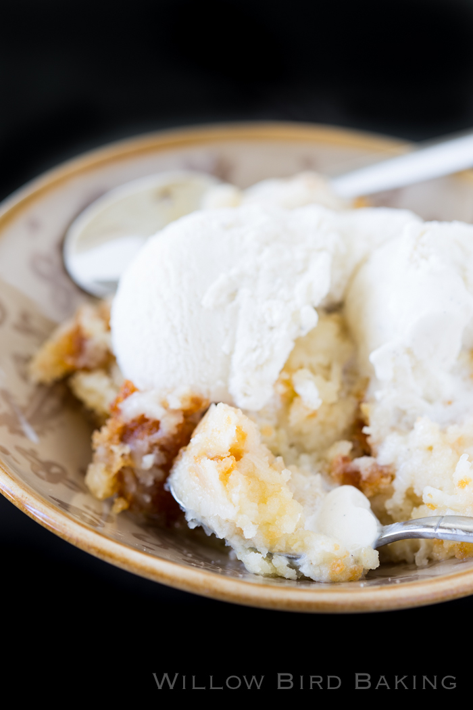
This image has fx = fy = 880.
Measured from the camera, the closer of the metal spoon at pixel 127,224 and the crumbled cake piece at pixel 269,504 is the crumbled cake piece.
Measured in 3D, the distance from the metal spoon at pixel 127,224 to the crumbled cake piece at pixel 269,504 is 13.3 centimeters.
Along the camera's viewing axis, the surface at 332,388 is 22.7 centimeters out.
